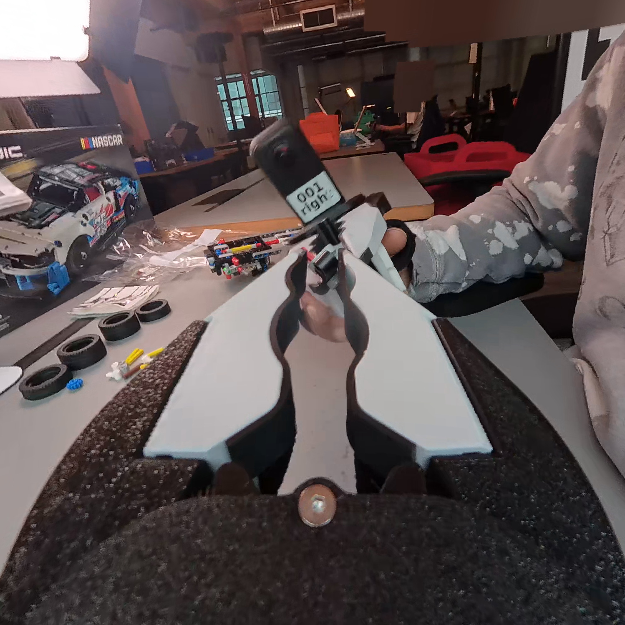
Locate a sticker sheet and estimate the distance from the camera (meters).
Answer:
(117, 296), 0.552 meters

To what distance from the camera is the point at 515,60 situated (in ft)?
14.76

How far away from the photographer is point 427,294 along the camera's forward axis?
371 millimetres

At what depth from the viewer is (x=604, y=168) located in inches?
9.72

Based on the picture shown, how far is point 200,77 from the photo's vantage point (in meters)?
4.81

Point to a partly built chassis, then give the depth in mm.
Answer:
[242,257], 525 mm

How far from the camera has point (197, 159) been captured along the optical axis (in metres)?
3.61

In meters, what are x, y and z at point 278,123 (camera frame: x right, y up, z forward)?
(-0.026, 0.147, 0.253)

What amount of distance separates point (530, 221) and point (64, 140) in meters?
0.72

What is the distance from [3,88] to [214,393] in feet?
2.49

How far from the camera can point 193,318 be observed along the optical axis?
1.548ft

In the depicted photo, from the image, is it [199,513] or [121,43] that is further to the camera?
[121,43]

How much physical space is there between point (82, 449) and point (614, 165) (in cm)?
34.9

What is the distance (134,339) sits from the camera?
44.6cm

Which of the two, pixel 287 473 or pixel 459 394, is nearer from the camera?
pixel 459 394

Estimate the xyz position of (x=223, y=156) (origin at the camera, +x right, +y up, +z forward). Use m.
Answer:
(-1.022, 1.837, 3.865)

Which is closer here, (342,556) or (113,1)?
(342,556)

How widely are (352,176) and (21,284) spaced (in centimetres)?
97.1

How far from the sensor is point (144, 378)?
81mm
